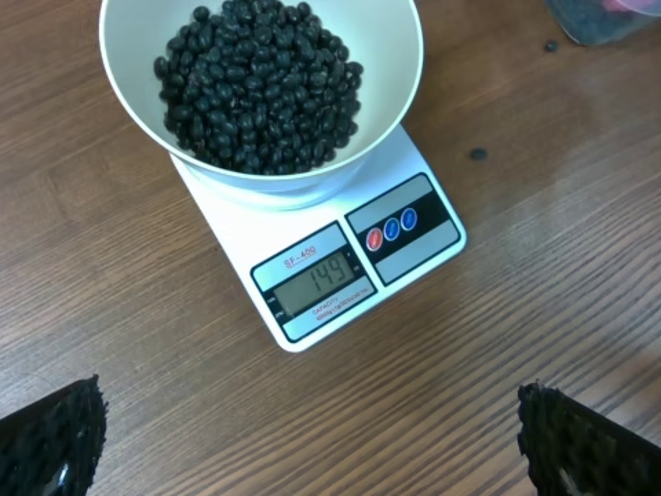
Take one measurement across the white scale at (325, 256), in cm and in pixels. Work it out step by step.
True span ≈ 15.1 cm
Opposite edges: (229, 258), (418, 150)
Span in pixels = √((418 - 229)² + (258 - 150)²) = 218 px
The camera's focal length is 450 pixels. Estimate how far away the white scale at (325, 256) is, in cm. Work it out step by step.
Depth = focal length · true span / span in pixels = 450 · 15.1 / 218 = 31.2 cm
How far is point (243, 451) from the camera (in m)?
0.284
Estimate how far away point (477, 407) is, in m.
0.309
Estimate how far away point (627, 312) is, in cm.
33.9
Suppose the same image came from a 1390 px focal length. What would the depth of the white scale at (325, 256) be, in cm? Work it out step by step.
Depth = focal length · true span / span in pixels = 1390 · 15.1 / 218 = 96.3 cm
